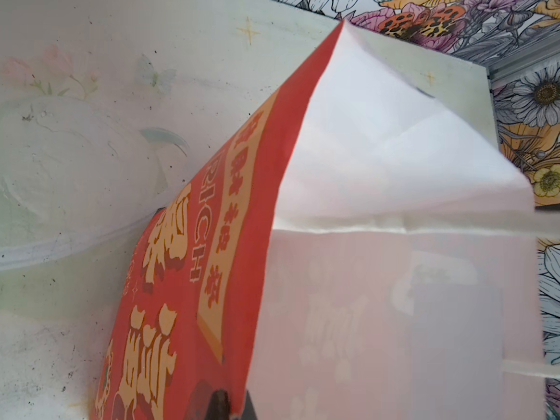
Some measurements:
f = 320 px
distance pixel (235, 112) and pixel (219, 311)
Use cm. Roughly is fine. 34 cm
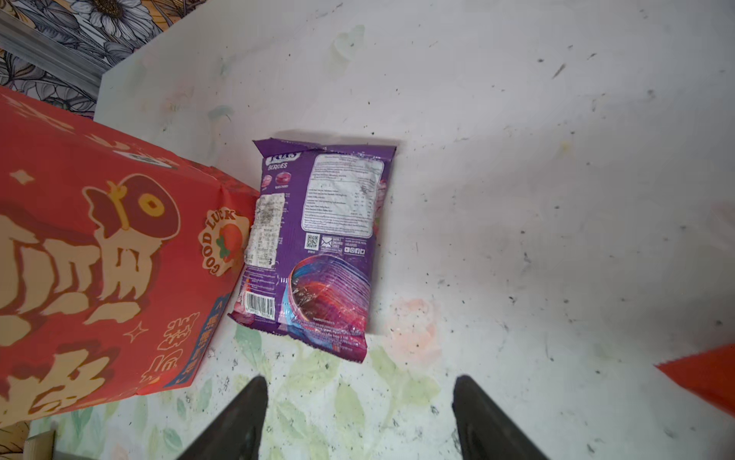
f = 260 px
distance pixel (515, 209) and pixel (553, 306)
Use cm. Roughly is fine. 6 cm
